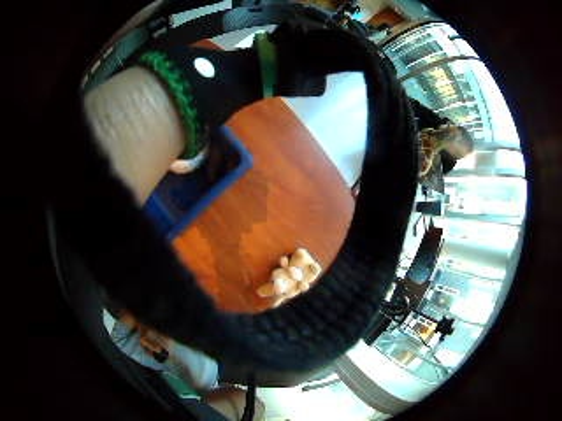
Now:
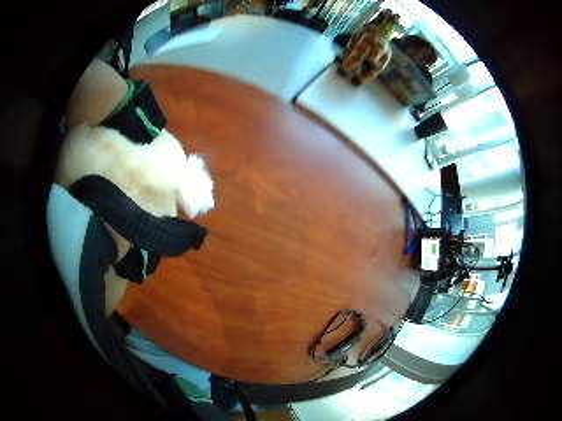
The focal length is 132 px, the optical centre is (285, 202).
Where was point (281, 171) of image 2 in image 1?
[334, 233]
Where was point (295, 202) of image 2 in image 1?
[333, 249]
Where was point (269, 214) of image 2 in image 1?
[322, 253]
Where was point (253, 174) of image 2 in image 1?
[323, 233]
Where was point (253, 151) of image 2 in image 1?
[326, 221]
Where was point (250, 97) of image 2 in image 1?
[334, 178]
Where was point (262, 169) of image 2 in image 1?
[327, 231]
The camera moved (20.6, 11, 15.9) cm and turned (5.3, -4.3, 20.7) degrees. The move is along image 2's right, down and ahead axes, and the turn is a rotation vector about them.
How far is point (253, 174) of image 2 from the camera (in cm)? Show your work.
Match in image 1: (323, 233)
Lens distortion: small
Without the rotation = (323, 233) rotated by (-5.3, 4.3, -20.7) degrees = (346, 229)
Parallax in x = 346 - 253 = 93 px
Pixels from centre = 346 - 285 = 61 px
Depth = (focal length * move right - pixels from centre * move ahead) / parallax = (132 * 20.6 - 61 * 15.9) / 93 = (2719.2 - 969.9) / 93 = 1749.3 / 93 = 18.8 cm
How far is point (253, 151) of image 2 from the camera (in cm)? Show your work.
Match in image 1: (326, 221)
Lens distortion: small
Without the rotation = (326, 221) rotated by (-5.3, 4.3, -20.7) degrees = (344, 216)
Parallax in x = 344 - 253 = 91 px
Pixels from centre = 344 - 285 = 59 px
Depth = (focal length * move right - pixels from centre * move ahead) / parallax = (132 * 20.6 - 59 * 15.9) / 91 = (2719.2 - 938.1) / 91 = 1781.1 / 91 = 19.6 cm
